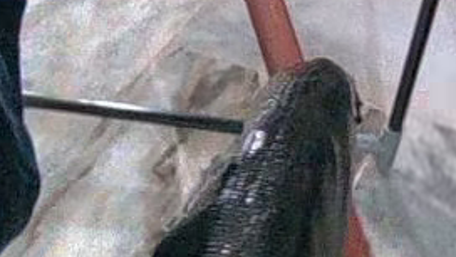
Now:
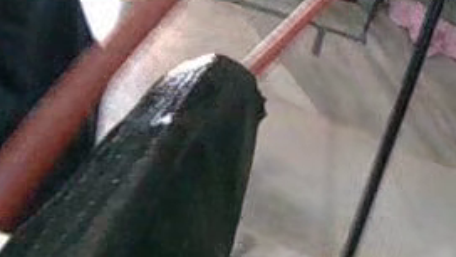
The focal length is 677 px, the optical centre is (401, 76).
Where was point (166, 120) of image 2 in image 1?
on the gripper
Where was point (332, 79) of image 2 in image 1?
out of view
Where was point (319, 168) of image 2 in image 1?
out of view
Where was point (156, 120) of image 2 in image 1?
on the gripper
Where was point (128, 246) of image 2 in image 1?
on the gripper
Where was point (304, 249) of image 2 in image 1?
hidden
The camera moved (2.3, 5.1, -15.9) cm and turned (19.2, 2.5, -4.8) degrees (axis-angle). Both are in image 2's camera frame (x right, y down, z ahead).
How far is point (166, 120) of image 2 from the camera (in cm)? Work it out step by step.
Same point in image 1: it moves with the camera, so can't triangulate
Estimated depth ≈ 7.6 cm
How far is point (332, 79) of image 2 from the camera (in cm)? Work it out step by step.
Same point in image 1: out of view, so can't triangulate
Estimated depth ≈ 128.9 cm
